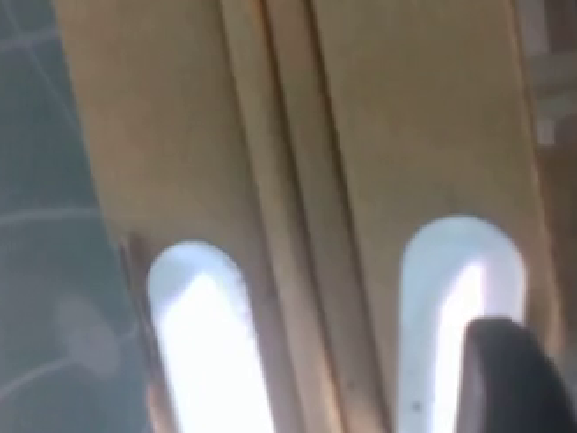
If you measured from the camera, how much farther would the surface at column 417, row 14 be than the surface at column 533, row 393, in centimeters? Just the number.

4.7

If you measured from the camera, would the surface at column 347, row 88 or the surface at column 81, row 335 be closer?

surface at column 347, row 88

Measure the straight-line distance from the surface at column 81, row 335 to the surface at column 294, row 326. (Unit: centimeters) Just the number.

4.9

Using depth, how far is the surface at column 417, row 14 from the surface at column 533, row 393, in centimeters? Just the number.

6.3

The surface at column 366, row 430 is how far from the camera, in centimeters? Just the number.

15.9

Range to the surface at column 294, row 326, in centimeters? Just the number.

15.8

